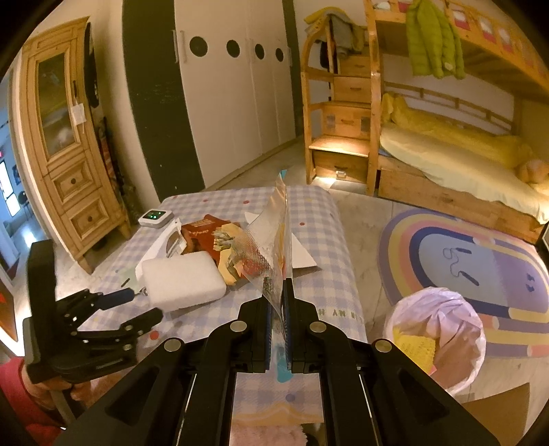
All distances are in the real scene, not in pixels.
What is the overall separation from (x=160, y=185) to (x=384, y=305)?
4.276 ft

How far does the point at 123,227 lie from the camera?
3.607ft

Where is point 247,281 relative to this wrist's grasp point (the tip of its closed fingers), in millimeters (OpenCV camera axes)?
(-44, 32, 164)

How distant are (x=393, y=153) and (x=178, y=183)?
133.0 centimetres

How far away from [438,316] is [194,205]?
0.691 metres

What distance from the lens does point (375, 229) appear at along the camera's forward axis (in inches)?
40.06

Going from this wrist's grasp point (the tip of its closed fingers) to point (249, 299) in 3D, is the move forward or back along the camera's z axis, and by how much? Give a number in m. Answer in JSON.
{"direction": "forward", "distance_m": 0.138}

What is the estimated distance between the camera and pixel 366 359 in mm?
63

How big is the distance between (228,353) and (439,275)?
0.988m

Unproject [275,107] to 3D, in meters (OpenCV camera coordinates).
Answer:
(-0.020, -1.301, 1.906)

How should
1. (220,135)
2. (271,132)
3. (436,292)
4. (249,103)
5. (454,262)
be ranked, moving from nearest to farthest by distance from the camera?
1. (436,292)
2. (454,262)
3. (220,135)
4. (249,103)
5. (271,132)

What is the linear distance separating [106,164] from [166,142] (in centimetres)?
51.2

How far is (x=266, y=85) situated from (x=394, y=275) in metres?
1.928

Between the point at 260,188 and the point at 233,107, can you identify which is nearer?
the point at 260,188

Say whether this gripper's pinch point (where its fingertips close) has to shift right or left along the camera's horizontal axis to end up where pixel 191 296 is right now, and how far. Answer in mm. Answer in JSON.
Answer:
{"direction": "left", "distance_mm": 106}

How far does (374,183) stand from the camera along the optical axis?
1.226 meters

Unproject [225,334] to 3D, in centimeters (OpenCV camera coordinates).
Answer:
(-1.9, 3.8, 7.1)

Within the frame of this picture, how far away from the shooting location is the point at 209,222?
35.5 centimetres

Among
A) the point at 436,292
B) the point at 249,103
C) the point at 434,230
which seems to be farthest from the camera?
the point at 249,103

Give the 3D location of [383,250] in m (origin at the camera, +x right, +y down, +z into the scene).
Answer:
(0.489, 0.077, 0.889)

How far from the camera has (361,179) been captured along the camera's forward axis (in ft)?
4.567

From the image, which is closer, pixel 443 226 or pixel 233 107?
pixel 443 226

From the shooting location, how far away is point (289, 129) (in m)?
2.262

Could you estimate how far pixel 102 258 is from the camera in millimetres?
1024

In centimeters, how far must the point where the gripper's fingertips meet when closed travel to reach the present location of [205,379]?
8.4

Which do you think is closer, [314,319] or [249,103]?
[314,319]

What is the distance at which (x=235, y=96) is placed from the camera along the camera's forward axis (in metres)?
1.397
